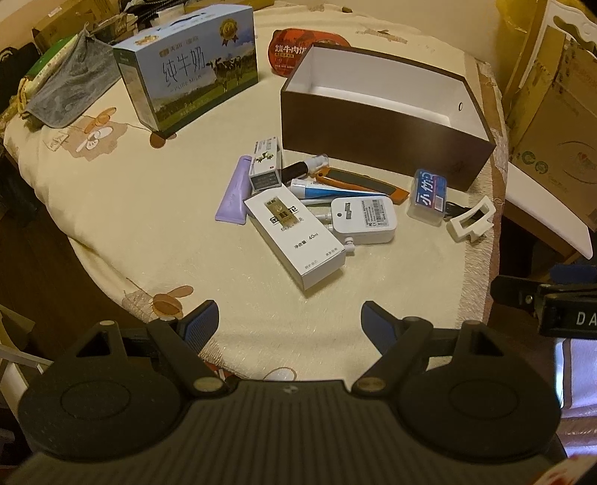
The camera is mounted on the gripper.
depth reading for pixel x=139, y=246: 0.380 m
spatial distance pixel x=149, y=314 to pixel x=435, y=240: 0.421 m
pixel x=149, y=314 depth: 0.323 m
